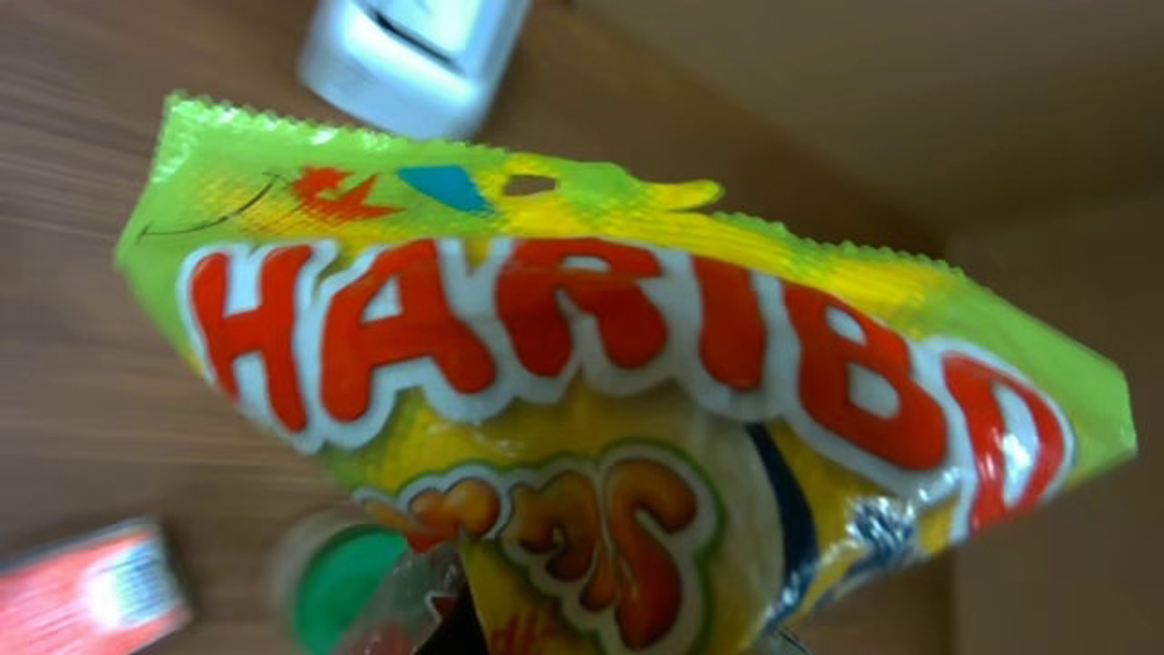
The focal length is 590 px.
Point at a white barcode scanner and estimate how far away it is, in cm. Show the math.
Position in the image: (406, 57)
Edge pixels: (301, 69), (502, 69)
Span in the image = 502 - 301 = 201 px
True span ~ 12.1 cm
Depth = focal length * true span / span in the image = 590 * 12.1 / 201 = 35.5 cm
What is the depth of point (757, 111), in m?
0.610
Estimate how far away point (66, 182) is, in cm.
29.0
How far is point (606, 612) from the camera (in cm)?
6.3
